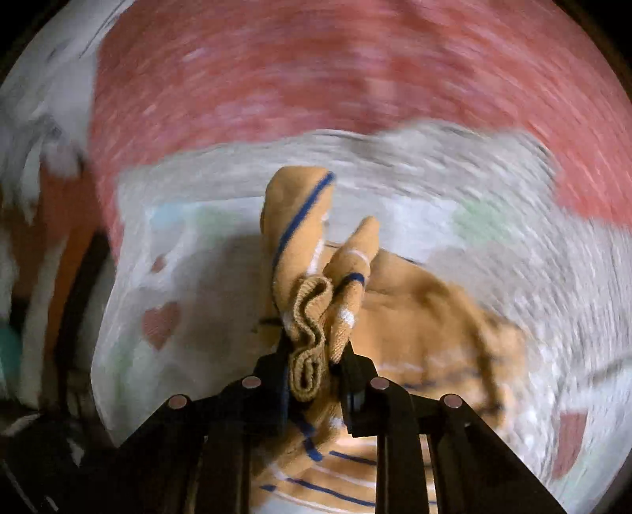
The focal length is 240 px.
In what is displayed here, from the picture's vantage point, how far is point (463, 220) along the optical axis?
0.867 feet

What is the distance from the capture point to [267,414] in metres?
0.067

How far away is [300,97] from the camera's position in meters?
0.252

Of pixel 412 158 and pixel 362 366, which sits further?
pixel 412 158

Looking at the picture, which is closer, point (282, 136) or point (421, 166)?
point (421, 166)

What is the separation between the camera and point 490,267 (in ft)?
0.766

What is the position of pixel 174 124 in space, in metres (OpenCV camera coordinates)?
(-0.241, -0.256, 0.317)

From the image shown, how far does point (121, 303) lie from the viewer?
1.289 ft

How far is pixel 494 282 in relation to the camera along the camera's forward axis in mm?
225

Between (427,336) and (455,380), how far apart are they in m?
0.051

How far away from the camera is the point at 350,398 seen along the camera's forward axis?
7.4cm

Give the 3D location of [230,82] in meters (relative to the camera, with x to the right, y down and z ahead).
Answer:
(-0.116, -0.267, 0.252)

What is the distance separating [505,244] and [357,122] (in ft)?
0.788

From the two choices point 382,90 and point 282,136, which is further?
point 282,136

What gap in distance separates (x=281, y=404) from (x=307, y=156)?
1.025 feet

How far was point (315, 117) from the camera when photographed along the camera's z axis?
10.57 inches

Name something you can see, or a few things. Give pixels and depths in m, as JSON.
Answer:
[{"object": "white quilt", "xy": [494, 276], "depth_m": 0.227}]

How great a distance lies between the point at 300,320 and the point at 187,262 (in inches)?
14.18
